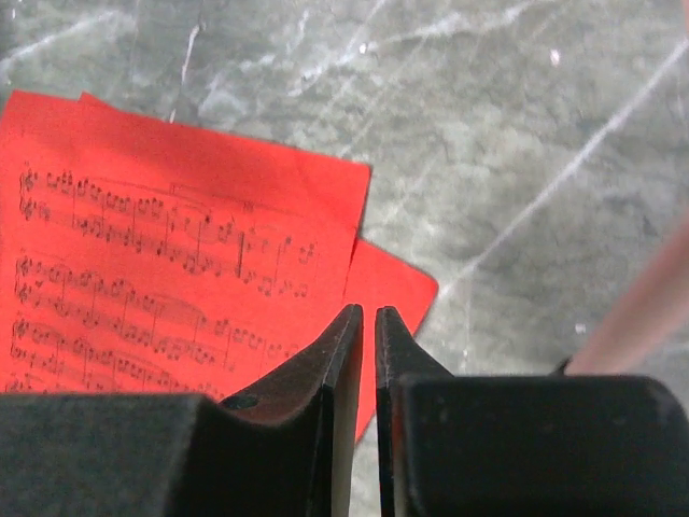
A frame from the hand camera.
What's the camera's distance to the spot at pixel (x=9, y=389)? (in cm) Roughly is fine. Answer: Close to 29 cm.
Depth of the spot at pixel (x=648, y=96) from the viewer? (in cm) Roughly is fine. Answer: About 16 cm.
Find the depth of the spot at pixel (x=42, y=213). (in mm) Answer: Its depth is about 266 mm.
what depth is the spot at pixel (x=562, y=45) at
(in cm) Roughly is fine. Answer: Somewhere near 17 cm.
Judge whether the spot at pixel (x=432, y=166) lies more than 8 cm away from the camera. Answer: yes
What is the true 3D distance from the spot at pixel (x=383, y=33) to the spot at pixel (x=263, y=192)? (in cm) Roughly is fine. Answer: It comes to 9 cm.
